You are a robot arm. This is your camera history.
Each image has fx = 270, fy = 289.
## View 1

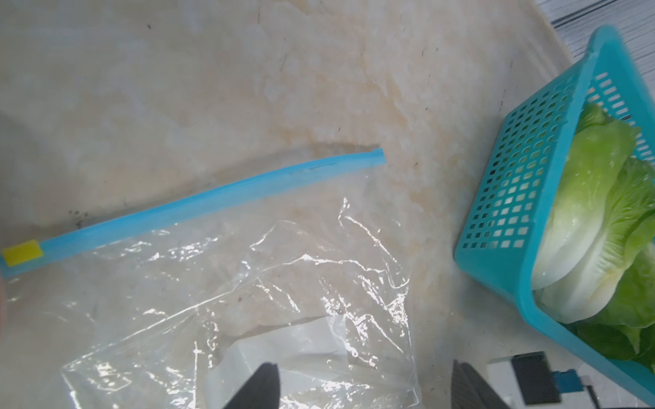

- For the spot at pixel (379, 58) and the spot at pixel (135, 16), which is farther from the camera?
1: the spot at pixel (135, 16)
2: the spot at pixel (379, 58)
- 2
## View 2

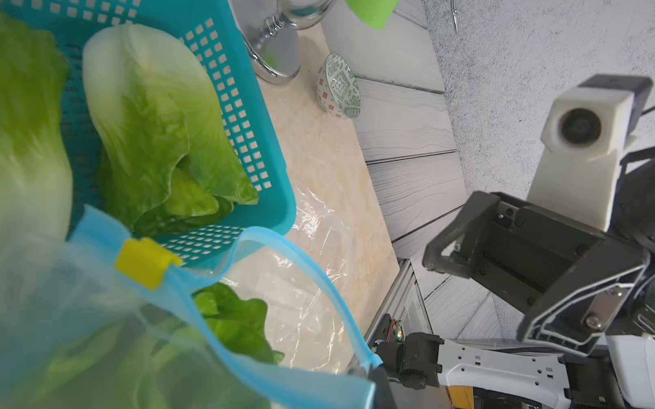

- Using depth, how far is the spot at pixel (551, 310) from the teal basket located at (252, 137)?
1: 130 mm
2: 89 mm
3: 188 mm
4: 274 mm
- 4
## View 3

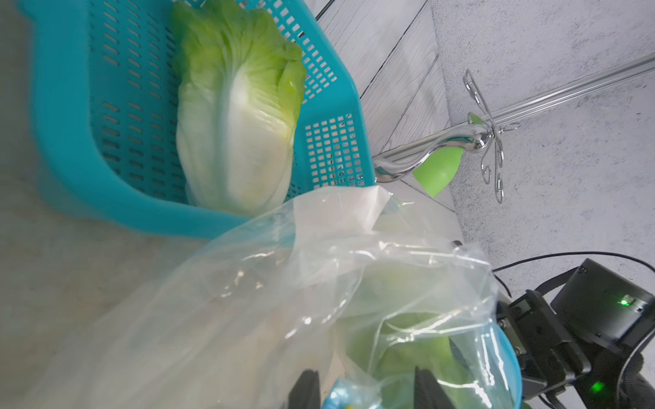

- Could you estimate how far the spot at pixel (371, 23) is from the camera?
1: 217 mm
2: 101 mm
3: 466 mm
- 3
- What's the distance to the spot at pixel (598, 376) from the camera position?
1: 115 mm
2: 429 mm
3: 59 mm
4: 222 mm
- 4
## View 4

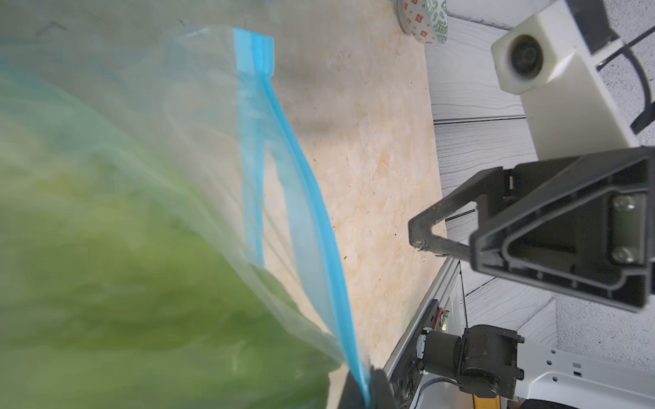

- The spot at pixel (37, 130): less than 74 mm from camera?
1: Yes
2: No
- 2
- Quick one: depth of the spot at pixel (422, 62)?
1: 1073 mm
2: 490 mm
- 2
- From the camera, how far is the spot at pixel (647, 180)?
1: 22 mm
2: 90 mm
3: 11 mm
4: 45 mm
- 2
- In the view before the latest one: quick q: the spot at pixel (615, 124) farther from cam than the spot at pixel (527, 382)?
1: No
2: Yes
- 2
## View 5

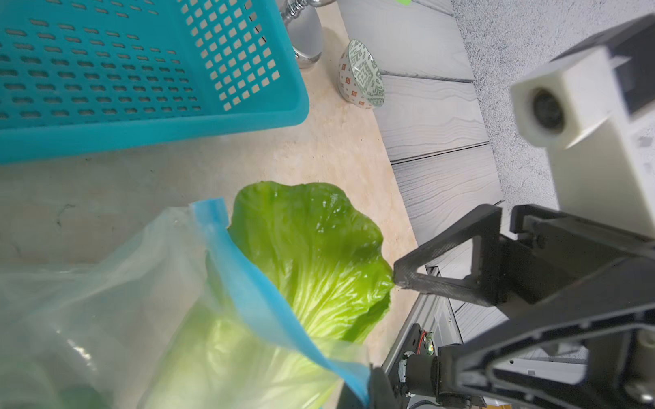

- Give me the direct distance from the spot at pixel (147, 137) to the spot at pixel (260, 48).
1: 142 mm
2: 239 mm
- 1
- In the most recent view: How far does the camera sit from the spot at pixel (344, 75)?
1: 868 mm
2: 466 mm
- 2
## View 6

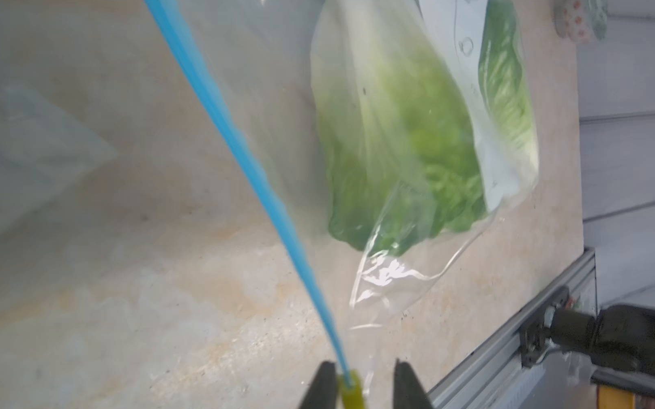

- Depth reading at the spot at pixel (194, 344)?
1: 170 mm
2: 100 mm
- 1
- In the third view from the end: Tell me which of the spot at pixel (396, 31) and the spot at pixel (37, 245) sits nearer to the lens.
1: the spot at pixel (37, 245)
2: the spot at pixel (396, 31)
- 1
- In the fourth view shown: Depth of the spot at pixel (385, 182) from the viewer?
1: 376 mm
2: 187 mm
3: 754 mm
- 1
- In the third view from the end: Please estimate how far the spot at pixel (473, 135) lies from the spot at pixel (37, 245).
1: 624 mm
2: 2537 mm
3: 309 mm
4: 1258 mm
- 1
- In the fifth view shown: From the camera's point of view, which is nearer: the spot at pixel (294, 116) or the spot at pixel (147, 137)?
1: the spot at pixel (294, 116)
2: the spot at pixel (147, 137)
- 2
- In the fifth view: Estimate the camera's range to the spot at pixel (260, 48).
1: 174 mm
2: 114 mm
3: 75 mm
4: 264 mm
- 4
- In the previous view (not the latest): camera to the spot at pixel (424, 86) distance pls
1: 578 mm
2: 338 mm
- 1
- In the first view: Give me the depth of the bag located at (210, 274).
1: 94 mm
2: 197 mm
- 2
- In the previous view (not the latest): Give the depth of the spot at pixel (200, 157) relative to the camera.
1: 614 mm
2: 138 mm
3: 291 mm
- 3
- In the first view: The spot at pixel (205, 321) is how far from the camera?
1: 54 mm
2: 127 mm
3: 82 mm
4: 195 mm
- 4
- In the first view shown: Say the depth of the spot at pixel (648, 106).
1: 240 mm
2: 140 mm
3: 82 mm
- 1
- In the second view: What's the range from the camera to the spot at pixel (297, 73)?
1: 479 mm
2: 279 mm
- 1
